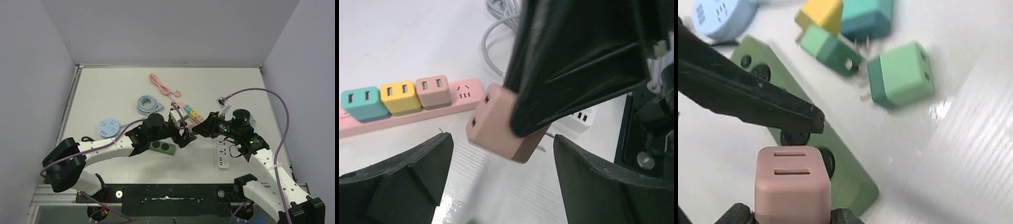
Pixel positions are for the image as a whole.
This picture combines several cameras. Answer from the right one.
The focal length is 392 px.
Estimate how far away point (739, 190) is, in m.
0.45
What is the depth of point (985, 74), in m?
0.29
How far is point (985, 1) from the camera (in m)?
0.30
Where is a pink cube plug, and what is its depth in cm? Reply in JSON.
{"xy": [791, 213], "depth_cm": 12.8}
